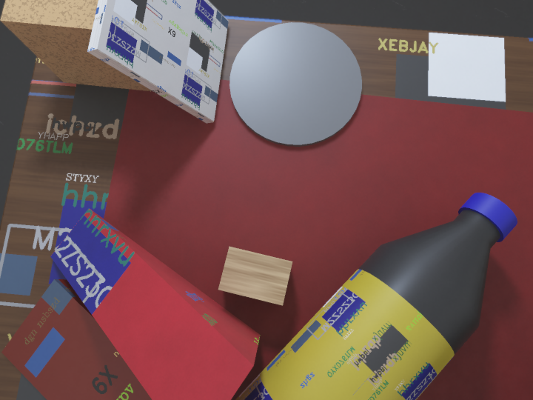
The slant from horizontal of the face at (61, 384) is 19°.
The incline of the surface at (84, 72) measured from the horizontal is 90°.
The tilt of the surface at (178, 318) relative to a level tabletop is 36°.
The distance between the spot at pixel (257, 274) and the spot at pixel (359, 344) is 7.4 cm.
